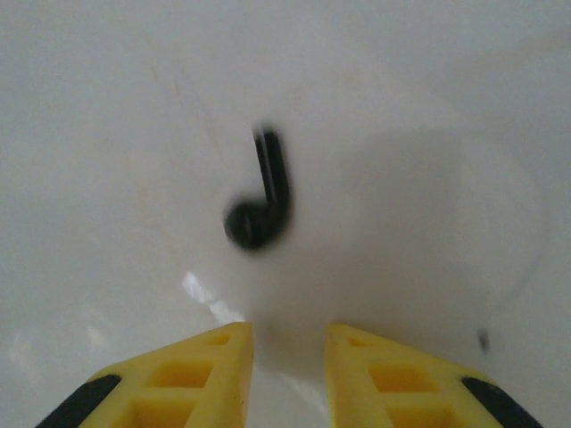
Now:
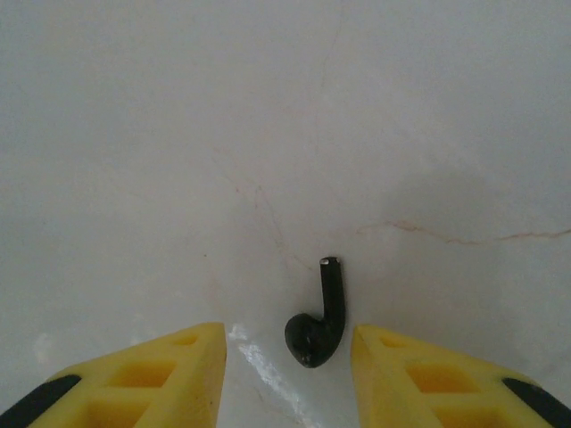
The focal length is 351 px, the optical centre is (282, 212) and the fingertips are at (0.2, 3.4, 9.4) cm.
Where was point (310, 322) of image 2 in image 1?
[251, 210]
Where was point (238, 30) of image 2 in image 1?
out of view
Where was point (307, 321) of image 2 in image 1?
[248, 209]
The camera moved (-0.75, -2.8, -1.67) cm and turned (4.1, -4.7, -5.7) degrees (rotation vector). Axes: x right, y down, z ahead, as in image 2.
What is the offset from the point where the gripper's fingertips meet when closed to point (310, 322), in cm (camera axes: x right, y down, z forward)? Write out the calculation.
In image 1: (251, 210)
Lens distortion: small
With the camera's turn undone = (251, 210) rotated by (-4.1, 4.7, 5.7) degrees = (279, 233)
Parallax in y = 233 - 322 = -89 px
Pixels from centre = 233 - 212 = 21 px
Depth = (focal length * move down - pixels from centre * move ahead) / parallax = (351 * (-2.8) - 21 * (-1.67)) / (-89) = (-982.8 - (-35.07)) / (-89) = -947.73 / (-89) = 10.6 cm
Right of the camera = (x - centre x) * depth / focal length = (310 - 282) * 10.6 / 351 = 0.8 cm
Down from the camera = (y - centre y) * depth / focal length = (322 - 212) * 10.6 / 351 = 3.3 cm
From the fingertips = (right, down, depth) - fingertips = (0.8, 3.3, 10.6) - (0.2, 3.4, 9.4) = (0.6, -0.1, 1.2) cm
Is that point where the fingertips would close? maybe
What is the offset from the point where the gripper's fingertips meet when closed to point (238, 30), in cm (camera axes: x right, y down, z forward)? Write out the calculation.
In image 1: out of view, so can't triangulate
Depth ≈ 11.9 cm
Right of the camera = (x - centre x) * depth / focal length = (238 - 282) * 11.9 / 351 = -1.5 cm
Down from the camera = (y - centre y) * depth / focal length = (30 - 212) * 11.9 / 351 = -6.2 cm
From the fingertips = (right, down, depth) - fingertips = (-1.5, -6.2, 11.9) - (0.2, 3.4, 9.4) = (-1.7, -9.6, 2.5) cm
Is that point where the fingertips would close? no
